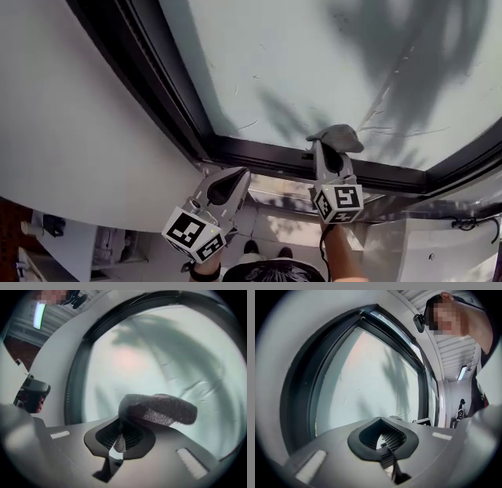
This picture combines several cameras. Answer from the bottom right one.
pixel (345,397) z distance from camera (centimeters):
21.0
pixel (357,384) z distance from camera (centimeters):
24.4
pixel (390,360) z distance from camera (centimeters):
39.2
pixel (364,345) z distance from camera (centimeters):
28.9
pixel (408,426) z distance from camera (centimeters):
6.7
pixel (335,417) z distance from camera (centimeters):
17.6
